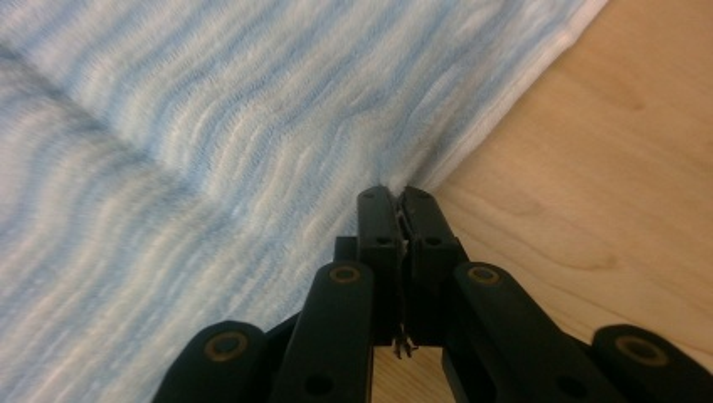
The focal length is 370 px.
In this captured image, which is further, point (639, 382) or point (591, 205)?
point (591, 205)

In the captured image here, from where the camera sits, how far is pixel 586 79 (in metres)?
0.141

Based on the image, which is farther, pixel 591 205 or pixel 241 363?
pixel 591 205

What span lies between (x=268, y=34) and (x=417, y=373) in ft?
0.443

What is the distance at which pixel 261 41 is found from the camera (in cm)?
13.7

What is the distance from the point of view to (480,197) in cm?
13.4

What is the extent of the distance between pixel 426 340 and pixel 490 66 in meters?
0.093

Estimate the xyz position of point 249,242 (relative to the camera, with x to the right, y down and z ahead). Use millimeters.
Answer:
(-33, 13, 113)

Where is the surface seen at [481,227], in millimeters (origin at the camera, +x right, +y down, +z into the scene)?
(46, 10, 133)

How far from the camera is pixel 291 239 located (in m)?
0.114

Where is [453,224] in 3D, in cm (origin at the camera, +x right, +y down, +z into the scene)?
(3.5, 0.8, 13.3)

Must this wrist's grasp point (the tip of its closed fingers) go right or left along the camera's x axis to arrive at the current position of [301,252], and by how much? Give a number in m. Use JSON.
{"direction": "left", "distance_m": 0.025}

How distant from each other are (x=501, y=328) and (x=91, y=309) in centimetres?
13.3

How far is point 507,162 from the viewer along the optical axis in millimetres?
136

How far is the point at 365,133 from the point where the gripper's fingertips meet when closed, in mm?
36

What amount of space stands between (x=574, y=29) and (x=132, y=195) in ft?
0.581

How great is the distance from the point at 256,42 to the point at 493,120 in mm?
93

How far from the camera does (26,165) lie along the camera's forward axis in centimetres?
12.8

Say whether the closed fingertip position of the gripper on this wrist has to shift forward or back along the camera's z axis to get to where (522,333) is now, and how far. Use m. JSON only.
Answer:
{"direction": "back", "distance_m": 0.056}

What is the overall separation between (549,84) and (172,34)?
14.4 centimetres

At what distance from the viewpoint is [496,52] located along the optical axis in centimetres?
12.5

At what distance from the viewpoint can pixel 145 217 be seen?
5.03 inches

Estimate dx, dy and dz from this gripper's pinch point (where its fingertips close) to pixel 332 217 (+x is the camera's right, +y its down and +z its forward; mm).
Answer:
(-16, -1, 3)

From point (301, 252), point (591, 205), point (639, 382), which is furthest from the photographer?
point (591, 205)

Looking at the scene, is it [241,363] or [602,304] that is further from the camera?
[602,304]

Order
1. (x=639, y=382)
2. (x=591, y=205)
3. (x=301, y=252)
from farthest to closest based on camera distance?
(x=591, y=205), (x=301, y=252), (x=639, y=382)

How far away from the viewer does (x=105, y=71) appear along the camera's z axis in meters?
0.133
